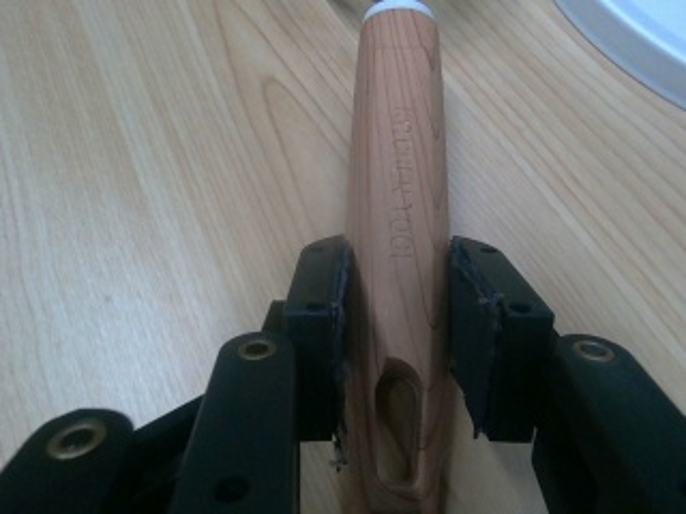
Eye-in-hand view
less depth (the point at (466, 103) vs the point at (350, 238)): the point at (350, 238)
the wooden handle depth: 3.8 inches
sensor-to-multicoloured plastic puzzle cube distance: not in this picture
